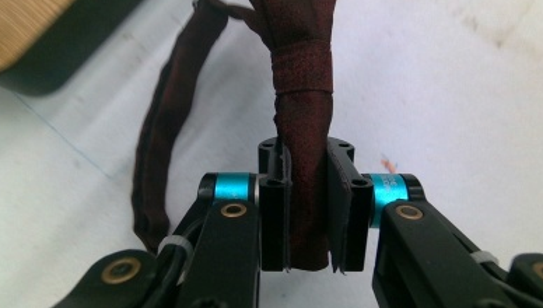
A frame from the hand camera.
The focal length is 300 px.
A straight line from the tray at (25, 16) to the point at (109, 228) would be 11.7 centimeters long.
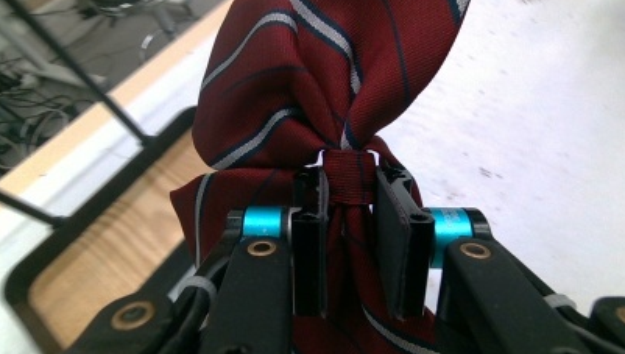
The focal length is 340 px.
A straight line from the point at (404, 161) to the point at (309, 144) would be 17.6 centimeters long.
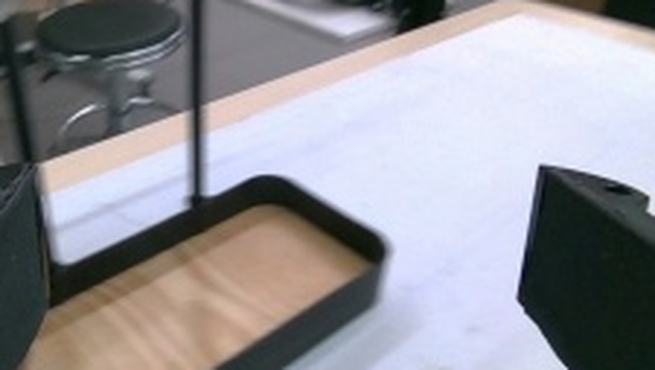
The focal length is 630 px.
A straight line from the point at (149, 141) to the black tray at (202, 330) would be 22.2 centimeters long.
